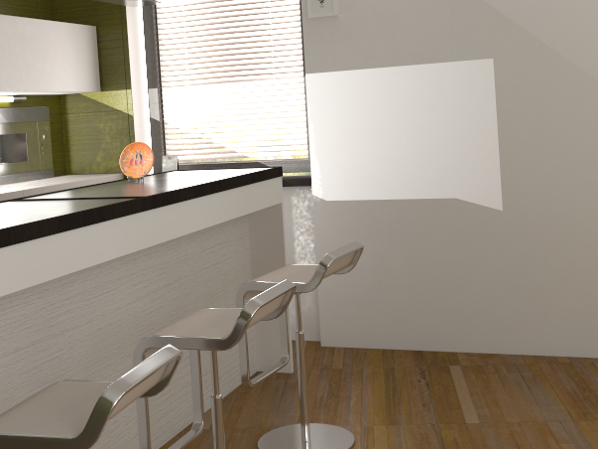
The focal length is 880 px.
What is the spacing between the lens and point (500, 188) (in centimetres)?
489

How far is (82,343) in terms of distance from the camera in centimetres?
334

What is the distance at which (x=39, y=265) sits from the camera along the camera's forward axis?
276 cm

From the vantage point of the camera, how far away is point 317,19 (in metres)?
5.10

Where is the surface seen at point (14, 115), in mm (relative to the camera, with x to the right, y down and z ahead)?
(-1776, -677, 5418)

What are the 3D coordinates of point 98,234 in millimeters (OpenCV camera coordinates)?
(-701, 36, 3073)

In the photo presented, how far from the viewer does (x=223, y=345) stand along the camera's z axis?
9.04 ft

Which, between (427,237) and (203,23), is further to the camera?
(203,23)

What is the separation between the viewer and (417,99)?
16.3ft

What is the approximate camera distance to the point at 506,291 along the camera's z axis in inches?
196

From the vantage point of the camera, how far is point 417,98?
498 cm

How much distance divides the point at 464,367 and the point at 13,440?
322 cm

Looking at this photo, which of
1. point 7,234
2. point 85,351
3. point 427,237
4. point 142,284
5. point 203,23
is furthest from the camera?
point 203,23

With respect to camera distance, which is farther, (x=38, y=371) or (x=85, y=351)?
(x=85, y=351)

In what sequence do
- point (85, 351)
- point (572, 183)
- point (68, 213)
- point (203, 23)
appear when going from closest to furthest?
point (68, 213), point (85, 351), point (572, 183), point (203, 23)

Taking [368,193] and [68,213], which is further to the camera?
[368,193]

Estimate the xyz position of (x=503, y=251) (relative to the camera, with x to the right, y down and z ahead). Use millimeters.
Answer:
(1135, 149, 4939)

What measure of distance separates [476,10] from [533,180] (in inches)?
38.6

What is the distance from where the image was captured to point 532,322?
4.94 metres

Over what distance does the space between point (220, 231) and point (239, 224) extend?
0.24 meters

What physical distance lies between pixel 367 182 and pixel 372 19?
941 millimetres

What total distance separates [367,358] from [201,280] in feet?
4.16

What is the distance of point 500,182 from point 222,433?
2500mm
